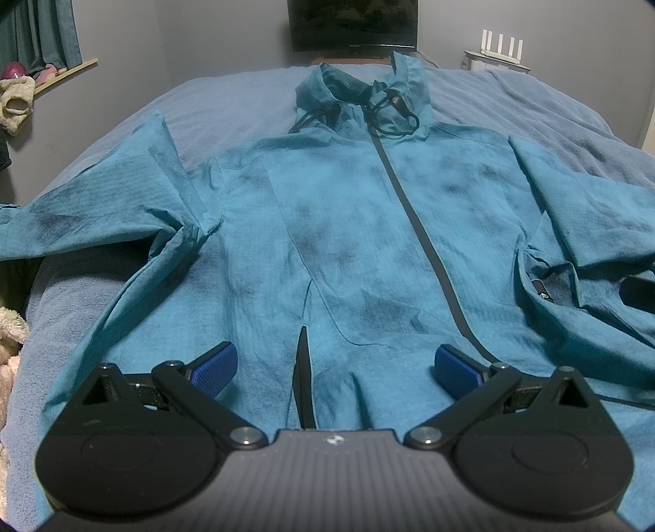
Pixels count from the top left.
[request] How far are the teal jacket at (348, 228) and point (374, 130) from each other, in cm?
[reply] Around 29.2 centimeters.
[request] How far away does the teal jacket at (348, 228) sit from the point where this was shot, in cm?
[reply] Around 41.0 centimeters.
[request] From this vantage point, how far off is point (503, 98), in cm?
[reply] Around 78.2 centimeters.
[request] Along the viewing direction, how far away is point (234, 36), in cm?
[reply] Around 178.6 centimeters.
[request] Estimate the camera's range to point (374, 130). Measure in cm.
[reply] Around 57.3 centimeters.
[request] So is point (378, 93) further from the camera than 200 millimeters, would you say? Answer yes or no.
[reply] Yes.
